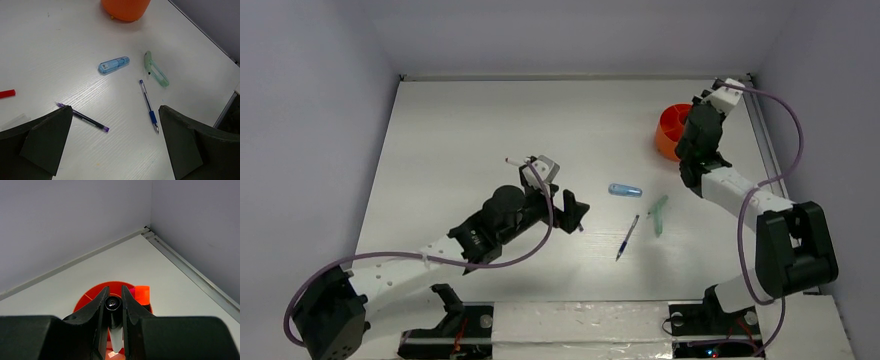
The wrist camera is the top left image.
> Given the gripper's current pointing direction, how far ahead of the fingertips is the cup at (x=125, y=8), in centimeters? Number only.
34.6
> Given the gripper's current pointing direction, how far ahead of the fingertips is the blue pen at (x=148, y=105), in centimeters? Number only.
11.5
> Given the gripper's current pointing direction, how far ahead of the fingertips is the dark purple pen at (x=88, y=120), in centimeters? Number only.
6.0
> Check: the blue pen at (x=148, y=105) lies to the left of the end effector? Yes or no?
No
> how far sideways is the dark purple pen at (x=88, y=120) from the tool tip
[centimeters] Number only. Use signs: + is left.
5.9
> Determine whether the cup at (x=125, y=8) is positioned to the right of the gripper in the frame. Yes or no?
Yes
